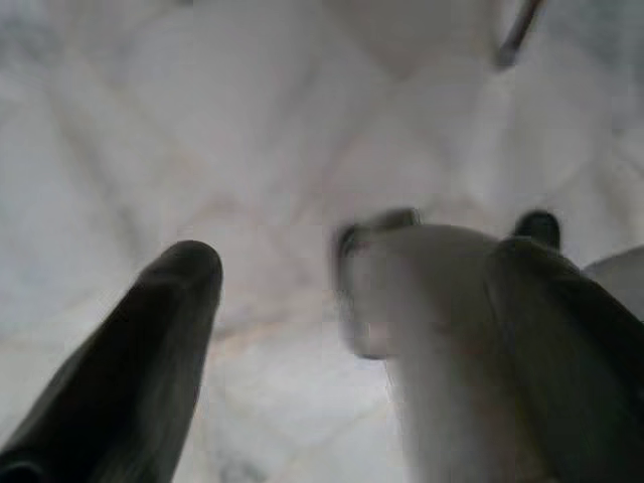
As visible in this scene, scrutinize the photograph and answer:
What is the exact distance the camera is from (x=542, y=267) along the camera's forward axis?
0.084 m

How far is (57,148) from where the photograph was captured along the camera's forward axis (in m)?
0.585

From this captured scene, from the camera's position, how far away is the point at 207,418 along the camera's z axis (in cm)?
62.7

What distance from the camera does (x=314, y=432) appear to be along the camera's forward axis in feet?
2.061

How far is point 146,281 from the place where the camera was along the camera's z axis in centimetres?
7.5

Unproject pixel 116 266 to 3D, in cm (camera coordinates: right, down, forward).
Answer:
(-31.2, 4.0, 60.4)

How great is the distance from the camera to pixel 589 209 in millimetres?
609

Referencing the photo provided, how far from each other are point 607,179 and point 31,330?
2.962ft

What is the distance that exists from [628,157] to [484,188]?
22.1 centimetres

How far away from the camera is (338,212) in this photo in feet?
1.967

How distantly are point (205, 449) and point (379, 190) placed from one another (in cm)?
48.3

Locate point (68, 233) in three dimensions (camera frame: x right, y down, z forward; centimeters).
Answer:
(-38.0, -0.8, 59.8)

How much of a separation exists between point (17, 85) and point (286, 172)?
40.6cm

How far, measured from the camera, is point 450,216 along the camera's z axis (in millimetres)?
606

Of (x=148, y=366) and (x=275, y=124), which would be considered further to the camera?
(x=275, y=124)

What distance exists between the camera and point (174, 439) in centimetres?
7.1

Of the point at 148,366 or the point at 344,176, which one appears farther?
the point at 344,176

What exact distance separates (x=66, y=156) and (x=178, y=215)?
18.2cm

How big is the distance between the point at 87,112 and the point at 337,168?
1.218ft

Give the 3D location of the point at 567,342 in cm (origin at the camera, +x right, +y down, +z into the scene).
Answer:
(4.2, 1.8, 7.0)
